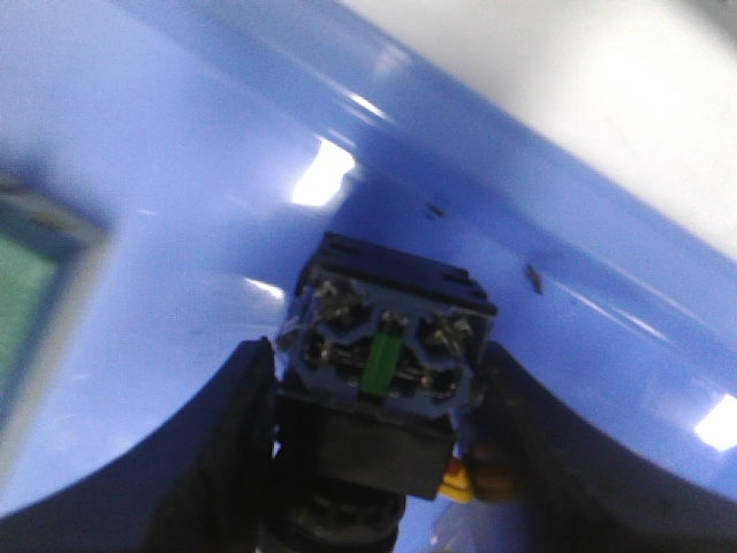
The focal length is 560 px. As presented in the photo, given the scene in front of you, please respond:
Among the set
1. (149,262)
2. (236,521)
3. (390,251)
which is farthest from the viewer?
(149,262)

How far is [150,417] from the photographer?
0.168 meters

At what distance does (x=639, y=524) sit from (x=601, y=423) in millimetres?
112

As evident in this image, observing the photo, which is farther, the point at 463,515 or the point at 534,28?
the point at 463,515

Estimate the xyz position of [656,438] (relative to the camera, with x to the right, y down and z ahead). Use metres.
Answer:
(0.084, 0.055, 0.166)

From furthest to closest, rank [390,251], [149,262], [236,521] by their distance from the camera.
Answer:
[149,262]
[390,251]
[236,521]

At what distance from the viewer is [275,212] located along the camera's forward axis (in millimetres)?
151

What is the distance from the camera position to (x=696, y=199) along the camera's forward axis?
0.148 meters

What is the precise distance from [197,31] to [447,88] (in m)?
0.062

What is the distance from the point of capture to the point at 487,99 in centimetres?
13.3

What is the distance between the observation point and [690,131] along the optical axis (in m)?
0.145

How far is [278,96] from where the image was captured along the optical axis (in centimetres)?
14.1

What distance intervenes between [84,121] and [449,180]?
0.308 feet

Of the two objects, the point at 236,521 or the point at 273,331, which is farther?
the point at 273,331

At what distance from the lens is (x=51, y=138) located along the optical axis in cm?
14.6

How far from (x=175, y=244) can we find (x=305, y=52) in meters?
0.064

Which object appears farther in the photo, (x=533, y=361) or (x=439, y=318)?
(x=533, y=361)

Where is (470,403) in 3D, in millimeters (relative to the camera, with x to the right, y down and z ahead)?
(19, 29, 106)

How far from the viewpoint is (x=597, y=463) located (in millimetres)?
76

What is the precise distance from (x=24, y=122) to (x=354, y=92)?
86 mm

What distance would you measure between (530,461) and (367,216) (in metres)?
0.080

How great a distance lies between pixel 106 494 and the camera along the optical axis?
0.067 meters

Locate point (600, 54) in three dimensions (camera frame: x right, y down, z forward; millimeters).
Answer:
(57, -49, 141)
